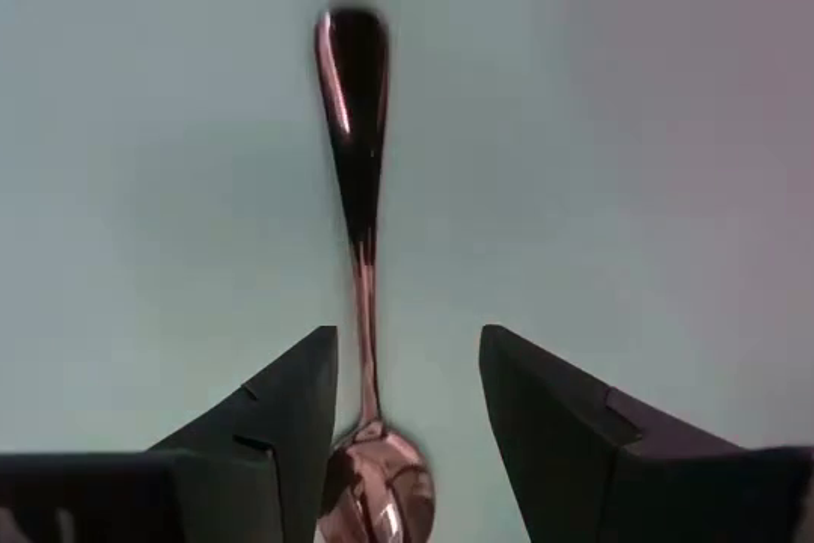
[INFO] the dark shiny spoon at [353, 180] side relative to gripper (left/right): left
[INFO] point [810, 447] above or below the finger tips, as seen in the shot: below
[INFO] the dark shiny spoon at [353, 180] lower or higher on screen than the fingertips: higher
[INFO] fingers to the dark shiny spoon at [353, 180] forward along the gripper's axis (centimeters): 2.6
